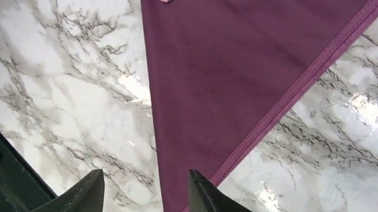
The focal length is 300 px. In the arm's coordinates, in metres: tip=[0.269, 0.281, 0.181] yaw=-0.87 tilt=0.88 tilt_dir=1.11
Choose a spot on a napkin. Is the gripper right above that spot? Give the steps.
Napkin: at (247, 51)
Going straight down, the gripper lands at: (222, 143)
Gap right in the picture ≈ 0.023 m
Gap up in the picture ≈ 0.086 m
Picture right, in the arm's axes = (cos(yaw), sin(yaw)) = (cos(-0.87), sin(-0.87)) = (0.645, -0.764)
Picture up, in the arm's axes = (-sin(yaw), cos(yaw)) = (0.764, 0.645)
Move = gap right × picture right + gap up × picture up = 0.023 × (0.645, -0.764) + 0.086 × (0.764, 0.645) = (0.081, 0.038) m
New position = tip + move = (0.269, 0.281) + (0.081, 0.038) = (0.350, 0.319) m
Distance to move = √(0.081² + 0.038²) = 0.089 m
Lined up (within 0.02 m)? 0.089 ≥ 0.02, so no
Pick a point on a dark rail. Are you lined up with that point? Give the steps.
Dark rail: at (25, 186)
Going straight down, the gripper lands at: (222, 143)
Gap right in the picture ≈ -0.283 m
Gap up in the picture ≈ -0.074 m
Picture right, in the arm's axes = (cos(yaw), sin(yaw)) = (cos(-0.87), sin(-0.87)) = (0.645, -0.764)
Picture up, in the arm's axes = (-sin(yaw), cos(yaw)) = (0.764, 0.645)
Move = gap right × picture right + gap up × picture up = -0.283 × (0.645, -0.764) + (-0.074) × (0.764, 0.645) = (-0.239, 0.168) m
New position = tip + move = (0.269, 0.281) + (-0.239, 0.168) = (0.030, 0.449) m
Distance to move = √((-0.239)² + 0.168²) = 0.292 m
Lined up (within 0.02 m)? 0.292 ≥ 0.02, so no
